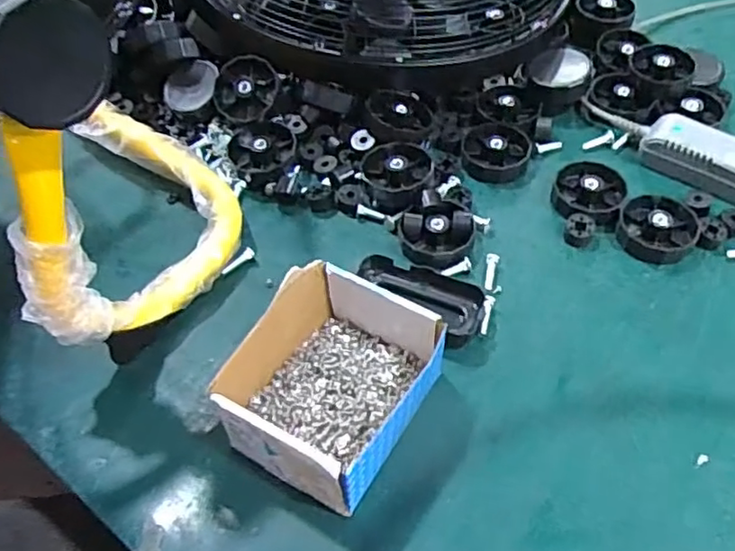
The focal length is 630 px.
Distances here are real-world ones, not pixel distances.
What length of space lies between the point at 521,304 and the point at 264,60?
1.117 ft

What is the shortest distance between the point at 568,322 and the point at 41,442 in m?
0.402

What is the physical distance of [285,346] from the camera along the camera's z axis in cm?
46.7

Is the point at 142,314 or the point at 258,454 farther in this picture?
the point at 142,314

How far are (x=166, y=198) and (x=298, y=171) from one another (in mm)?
127

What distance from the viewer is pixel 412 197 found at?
0.556 m

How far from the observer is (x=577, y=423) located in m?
0.454

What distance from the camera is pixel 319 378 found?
0.464 m

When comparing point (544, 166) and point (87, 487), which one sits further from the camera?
point (544, 166)

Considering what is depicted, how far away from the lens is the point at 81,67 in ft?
1.055

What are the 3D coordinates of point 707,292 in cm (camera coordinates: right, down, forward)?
(28.8, 1.4, 52.6)

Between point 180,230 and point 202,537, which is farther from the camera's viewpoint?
point 180,230

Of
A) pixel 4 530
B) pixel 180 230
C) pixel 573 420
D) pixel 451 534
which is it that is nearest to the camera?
pixel 451 534

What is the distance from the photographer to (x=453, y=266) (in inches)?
20.89

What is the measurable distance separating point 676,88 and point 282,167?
1.346 feet

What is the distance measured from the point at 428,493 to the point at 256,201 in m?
0.317

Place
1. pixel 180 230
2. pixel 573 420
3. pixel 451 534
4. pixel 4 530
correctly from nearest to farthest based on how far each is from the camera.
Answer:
pixel 451 534 → pixel 573 420 → pixel 4 530 → pixel 180 230

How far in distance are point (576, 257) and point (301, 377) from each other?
263 millimetres

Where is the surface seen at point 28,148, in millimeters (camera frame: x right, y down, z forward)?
(-184, -69, 348)

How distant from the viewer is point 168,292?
507mm

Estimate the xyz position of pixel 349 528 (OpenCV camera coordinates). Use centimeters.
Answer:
(-1.2, 16.5, 41.2)

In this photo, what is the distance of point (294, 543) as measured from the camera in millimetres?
408

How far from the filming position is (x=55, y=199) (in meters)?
0.373
